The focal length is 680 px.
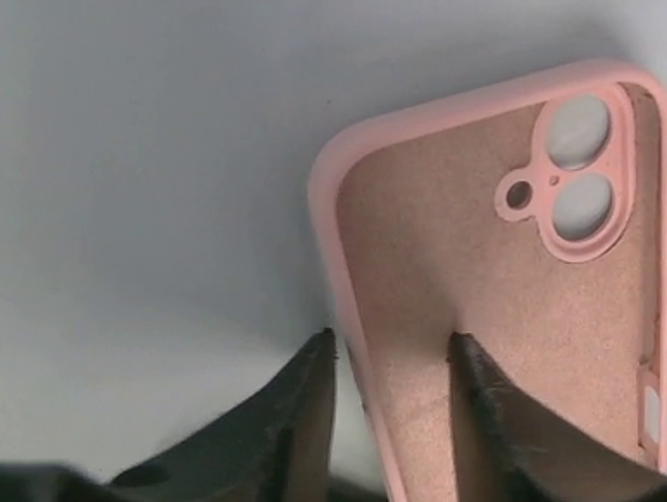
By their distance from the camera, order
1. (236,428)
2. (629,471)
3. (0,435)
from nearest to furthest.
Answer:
(629,471)
(236,428)
(0,435)

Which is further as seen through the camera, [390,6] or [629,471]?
[390,6]

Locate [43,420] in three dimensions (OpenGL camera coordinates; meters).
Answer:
(-0.061, -0.036, -0.147)

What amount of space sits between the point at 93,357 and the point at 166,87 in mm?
59

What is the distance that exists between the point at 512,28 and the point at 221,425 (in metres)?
0.09

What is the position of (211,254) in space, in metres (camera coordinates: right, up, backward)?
(-0.024, -0.001, -0.137)

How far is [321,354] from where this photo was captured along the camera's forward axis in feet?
0.43

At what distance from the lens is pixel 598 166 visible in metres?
0.14

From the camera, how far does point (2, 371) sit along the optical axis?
0.462 ft

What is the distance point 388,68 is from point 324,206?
0.094 ft

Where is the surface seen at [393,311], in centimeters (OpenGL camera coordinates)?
(1.3, -1.3, -14.5)

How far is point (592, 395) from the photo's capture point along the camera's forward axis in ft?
0.54

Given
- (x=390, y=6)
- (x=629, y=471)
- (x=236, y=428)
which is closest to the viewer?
(x=629, y=471)

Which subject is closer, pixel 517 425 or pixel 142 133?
pixel 517 425

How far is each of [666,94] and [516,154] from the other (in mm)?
34

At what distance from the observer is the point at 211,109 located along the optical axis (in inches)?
4.93

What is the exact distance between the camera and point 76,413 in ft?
0.49

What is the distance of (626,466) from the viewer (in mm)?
74

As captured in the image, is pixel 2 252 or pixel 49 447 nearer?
pixel 2 252

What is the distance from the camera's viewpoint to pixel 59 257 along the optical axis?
13.3 cm

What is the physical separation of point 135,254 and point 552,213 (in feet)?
0.28

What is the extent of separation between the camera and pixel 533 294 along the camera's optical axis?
0.490 ft
